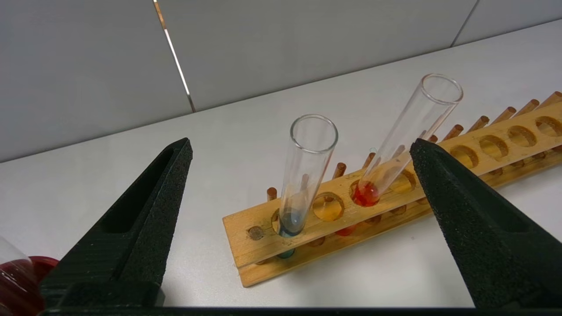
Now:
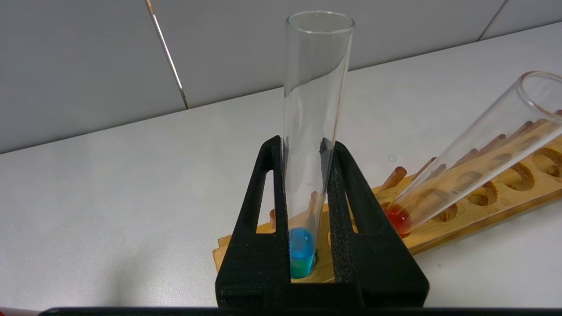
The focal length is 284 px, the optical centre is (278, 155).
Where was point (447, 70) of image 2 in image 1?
[423, 73]
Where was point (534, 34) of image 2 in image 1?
[501, 40]
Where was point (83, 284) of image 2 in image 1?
hidden
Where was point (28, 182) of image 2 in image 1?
[60, 178]
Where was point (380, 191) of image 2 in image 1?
[357, 171]
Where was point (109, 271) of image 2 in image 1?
hidden
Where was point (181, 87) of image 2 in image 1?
[188, 93]
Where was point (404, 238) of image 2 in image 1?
[373, 206]
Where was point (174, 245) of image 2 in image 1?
[188, 226]
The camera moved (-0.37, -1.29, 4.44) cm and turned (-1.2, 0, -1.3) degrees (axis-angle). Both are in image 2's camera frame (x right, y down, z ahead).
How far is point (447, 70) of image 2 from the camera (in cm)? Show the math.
Same point in image 1: (423, 73)
Lens distortion: small
Corrected for the turn = (423, 73) rotated by (1.2, 0, 1.3) degrees = (426, 70)
Disparity in x = 426 - 447 = -21 px
Pixels from centre = 426 - 278 = 148 px
Depth = (focal length * move right - pixels from centre * move ahead) / disparity = (284 * (-0.37) - 148 * 4.44) / (-21) = (-105.08 - 657.12) / (-21) = -762.2 / (-21) = 36.3 cm
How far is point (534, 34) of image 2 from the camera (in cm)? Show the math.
Same point in image 1: (501, 40)
Lens distortion: small
Corrected for the turn = (501, 40) rotated by (1.2, 0, 1.3) degrees = (506, 38)
Disparity in x = 506 - 534 = -28 px
Pixels from centre = 506 - 278 = 228 px
Depth = (focal length * move right - pixels from centre * move ahead) / disparity = (284 * (-0.37) - 228 * 4.44) / (-28) = (-105.08 - 1012.32) / (-28) = -1117.4 / (-28) = 39.9 cm
